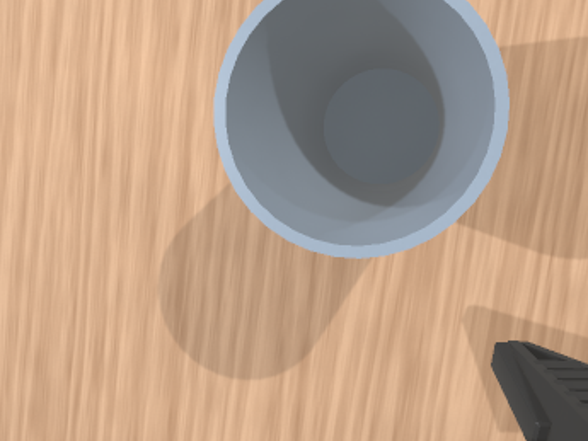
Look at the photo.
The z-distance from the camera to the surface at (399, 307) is twenty-four centimetres.
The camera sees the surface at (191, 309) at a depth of twenty-six centimetres.
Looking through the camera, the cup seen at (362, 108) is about twenty-three centimetres away.
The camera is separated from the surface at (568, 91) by twenty-two centimetres.
